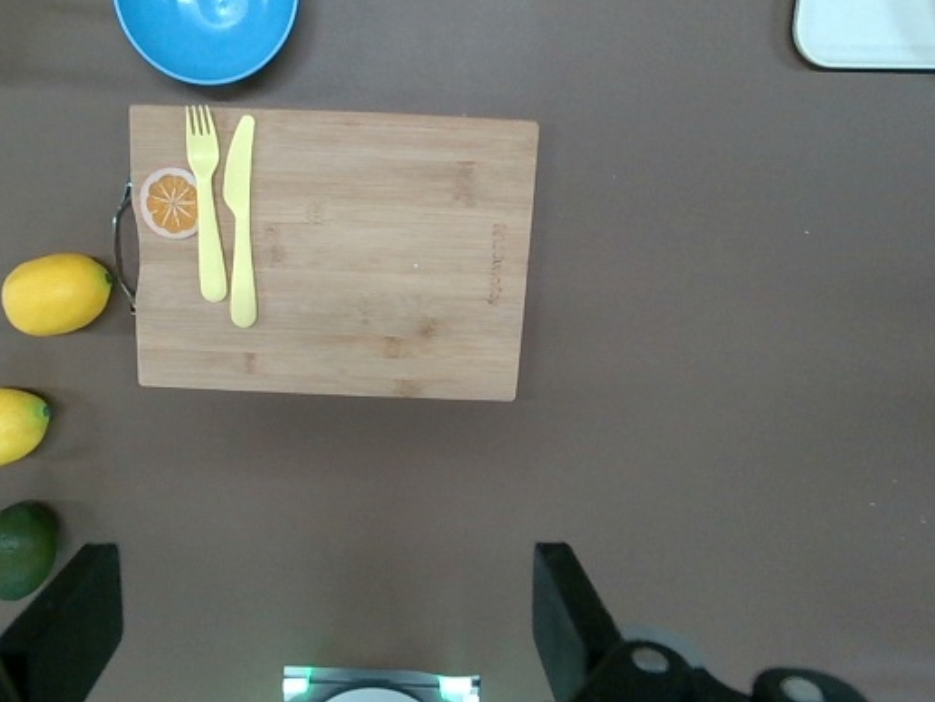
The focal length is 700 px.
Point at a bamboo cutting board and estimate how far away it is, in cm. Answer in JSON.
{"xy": [393, 218], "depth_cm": 57.9}
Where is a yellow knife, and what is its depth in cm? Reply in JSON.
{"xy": [236, 181], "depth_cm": 56.9}
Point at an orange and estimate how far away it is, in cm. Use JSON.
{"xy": [169, 196], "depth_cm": 57.3}
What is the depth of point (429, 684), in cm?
68.9
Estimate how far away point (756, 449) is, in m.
0.634
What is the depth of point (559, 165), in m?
0.581
